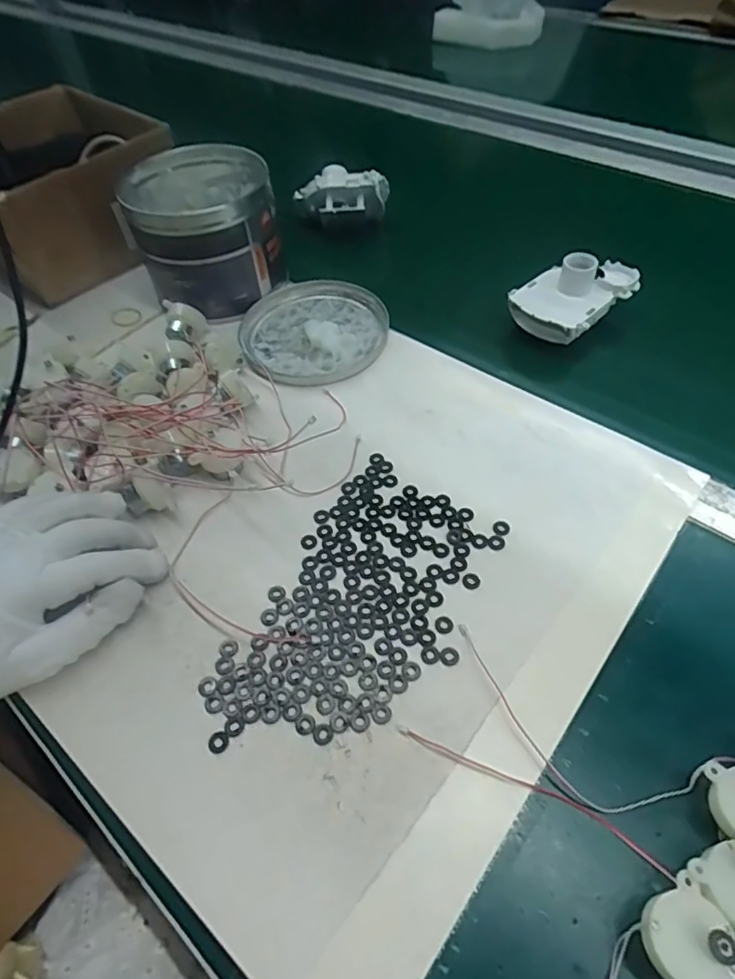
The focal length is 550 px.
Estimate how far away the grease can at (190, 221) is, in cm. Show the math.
Opposite edges: (207, 143), (207, 319)
True size ≈ 16.1 cm
Size in pixels = 319 − 143 = 176 px
Distance from the camera = focal length × true size / size in pixels = 550 × 16.1 / 176 = 50.3 cm
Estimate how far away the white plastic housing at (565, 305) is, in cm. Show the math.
Opposite edges: (521, 329), (623, 264)
True size ≈ 10.4 cm
Size in pixels = √((623 − 521)² + (329 − 264)²) = 121 px
Distance from the camera = focal length × true size / size in pixels = 550 × 10.4 / 121 = 47.3 cm
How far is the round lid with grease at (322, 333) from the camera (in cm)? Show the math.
Opposite edges: (238, 332), (388, 332)
True size ≈ 13.4 cm
Size in pixels = 388 − 238 = 150 px
Distance from the camera = focal length × true size / size in pixels = 550 × 13.4 / 150 = 49.1 cm
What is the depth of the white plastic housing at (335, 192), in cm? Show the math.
Opposite edges: (293, 193), (388, 197)
True size ≈ 10.1 cm
Size in pixels = √((388 − 293)² + (197 − 193)²) = 95 px
Distance from the camera = focal length × true size / size in pixels = 550 × 10.1 / 95 = 58.5 cm
